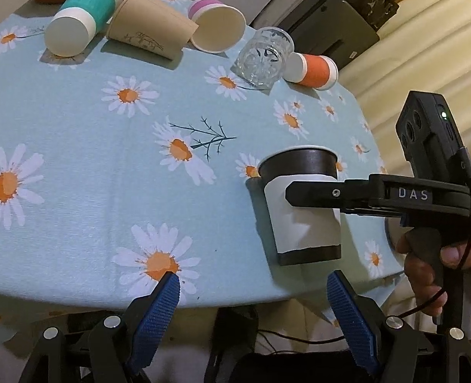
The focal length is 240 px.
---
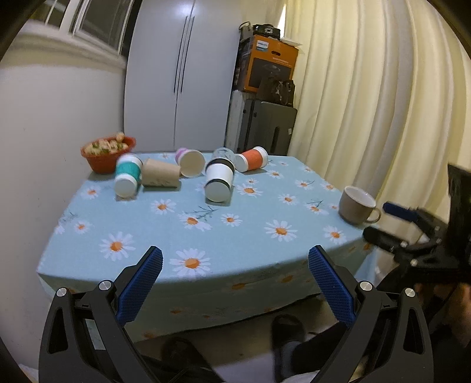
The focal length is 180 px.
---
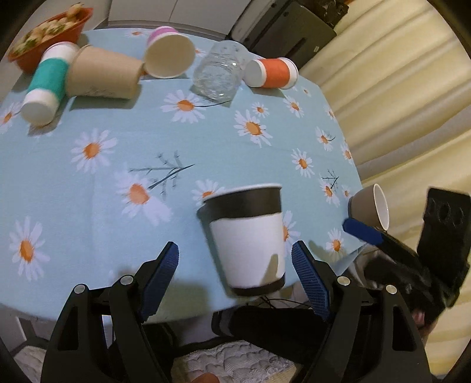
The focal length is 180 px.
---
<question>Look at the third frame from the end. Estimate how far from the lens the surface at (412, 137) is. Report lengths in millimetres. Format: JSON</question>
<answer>{"answer_mm": 166}</answer>
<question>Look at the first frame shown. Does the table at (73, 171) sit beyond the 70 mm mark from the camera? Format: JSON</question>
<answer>{"answer": true}</answer>
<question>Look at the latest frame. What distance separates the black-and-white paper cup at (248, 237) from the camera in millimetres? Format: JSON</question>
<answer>{"answer_mm": 136}</answer>
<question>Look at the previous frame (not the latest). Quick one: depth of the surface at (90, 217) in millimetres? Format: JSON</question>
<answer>{"answer_mm": 281}</answer>
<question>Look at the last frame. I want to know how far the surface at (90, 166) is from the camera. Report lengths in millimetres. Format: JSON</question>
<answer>{"answer_mm": 139}</answer>
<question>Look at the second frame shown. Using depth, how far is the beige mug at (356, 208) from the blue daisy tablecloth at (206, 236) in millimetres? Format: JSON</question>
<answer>{"answer_mm": 353}</answer>
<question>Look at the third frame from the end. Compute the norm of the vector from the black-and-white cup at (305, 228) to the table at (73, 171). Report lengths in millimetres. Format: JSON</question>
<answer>{"answer_mm": 177}</answer>
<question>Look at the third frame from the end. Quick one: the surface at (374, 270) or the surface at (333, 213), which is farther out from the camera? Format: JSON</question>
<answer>{"answer": "surface at (374, 270)"}</answer>
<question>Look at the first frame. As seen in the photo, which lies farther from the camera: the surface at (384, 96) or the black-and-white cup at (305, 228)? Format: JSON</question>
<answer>{"answer": "surface at (384, 96)"}</answer>
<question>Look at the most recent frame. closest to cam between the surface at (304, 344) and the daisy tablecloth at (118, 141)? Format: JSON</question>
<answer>{"answer": "daisy tablecloth at (118, 141)"}</answer>
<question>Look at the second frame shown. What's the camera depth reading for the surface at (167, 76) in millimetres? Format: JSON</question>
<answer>{"answer_mm": 1274}</answer>
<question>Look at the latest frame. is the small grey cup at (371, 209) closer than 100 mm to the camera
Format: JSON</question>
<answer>{"answer": false}</answer>
